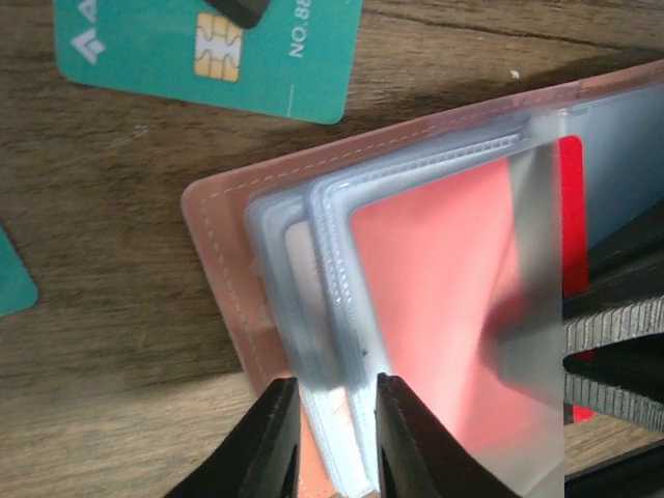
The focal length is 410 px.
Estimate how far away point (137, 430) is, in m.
0.101
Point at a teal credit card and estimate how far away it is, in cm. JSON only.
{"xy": [173, 49], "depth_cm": 7.5}
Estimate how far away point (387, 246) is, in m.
0.089
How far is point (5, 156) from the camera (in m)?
0.072
